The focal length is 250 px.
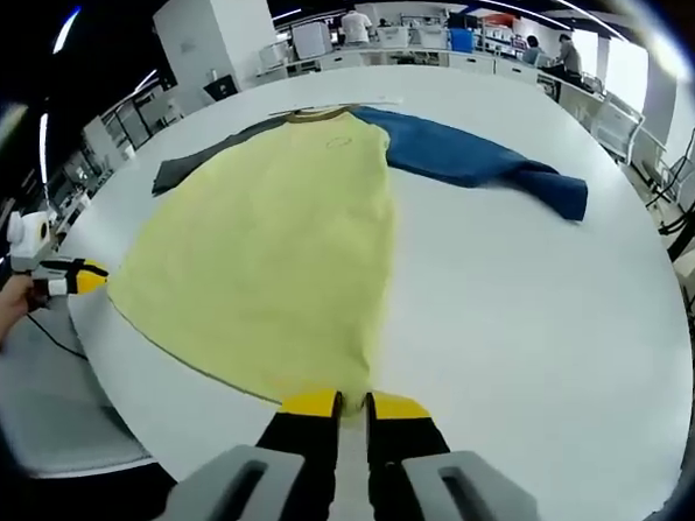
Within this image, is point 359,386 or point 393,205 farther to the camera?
point 393,205

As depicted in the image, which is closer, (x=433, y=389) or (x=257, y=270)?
(x=433, y=389)

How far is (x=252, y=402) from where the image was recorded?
4.69 inches

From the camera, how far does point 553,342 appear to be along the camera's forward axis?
0.106 m

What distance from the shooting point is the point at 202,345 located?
0.146m

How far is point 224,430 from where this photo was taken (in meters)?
0.109

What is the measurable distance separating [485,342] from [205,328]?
187 mm

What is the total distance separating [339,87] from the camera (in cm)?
52.5

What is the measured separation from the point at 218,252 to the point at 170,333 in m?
0.084

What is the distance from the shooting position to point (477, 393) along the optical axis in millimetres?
103

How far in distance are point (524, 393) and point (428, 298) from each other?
8.4 centimetres

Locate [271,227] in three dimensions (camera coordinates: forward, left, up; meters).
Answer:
(0.202, 0.065, 0.028)

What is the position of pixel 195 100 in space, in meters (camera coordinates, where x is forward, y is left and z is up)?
(1.333, 1.172, 1.266)

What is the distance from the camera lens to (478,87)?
1.462 ft

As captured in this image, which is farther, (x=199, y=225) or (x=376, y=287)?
(x=199, y=225)

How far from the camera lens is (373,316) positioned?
0.456 feet

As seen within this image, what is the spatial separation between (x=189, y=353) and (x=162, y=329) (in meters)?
0.047

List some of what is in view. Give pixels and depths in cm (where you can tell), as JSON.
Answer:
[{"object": "white table", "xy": [525, 315], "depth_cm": 12.2}, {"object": "grey chair", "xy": [46, 399]}]
